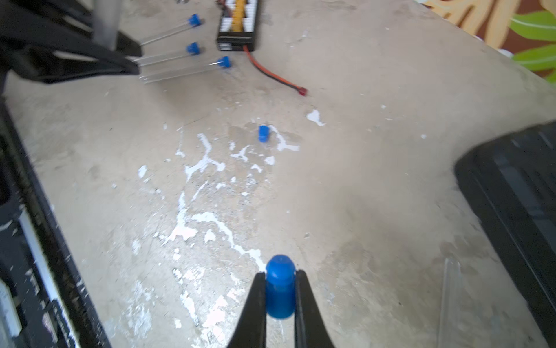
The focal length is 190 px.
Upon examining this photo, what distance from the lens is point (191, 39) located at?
1.213 ft

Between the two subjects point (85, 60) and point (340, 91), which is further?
point (340, 91)

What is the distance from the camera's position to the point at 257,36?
0.366m

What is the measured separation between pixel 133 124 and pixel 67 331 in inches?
10.41

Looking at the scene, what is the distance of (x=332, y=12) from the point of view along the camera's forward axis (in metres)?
0.380

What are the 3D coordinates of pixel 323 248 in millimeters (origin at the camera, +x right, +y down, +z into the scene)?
(59, 90, 249)

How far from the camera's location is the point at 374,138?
29.4 centimetres

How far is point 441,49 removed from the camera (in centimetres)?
34.4

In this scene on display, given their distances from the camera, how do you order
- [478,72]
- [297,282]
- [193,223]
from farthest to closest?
[478,72] → [193,223] → [297,282]

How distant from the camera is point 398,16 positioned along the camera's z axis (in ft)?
1.219

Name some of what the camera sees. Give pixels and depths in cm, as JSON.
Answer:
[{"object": "blue stopper", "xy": [280, 288], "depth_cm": 8.4}]

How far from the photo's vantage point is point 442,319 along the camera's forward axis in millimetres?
221

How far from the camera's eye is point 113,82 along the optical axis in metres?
0.344

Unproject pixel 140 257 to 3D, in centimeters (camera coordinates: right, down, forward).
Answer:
(-17.8, 10.2, 25.4)

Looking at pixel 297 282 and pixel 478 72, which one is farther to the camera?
pixel 478 72

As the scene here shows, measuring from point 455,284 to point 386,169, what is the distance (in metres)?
0.147

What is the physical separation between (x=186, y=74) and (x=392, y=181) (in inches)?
14.69

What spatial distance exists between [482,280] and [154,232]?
0.414 meters
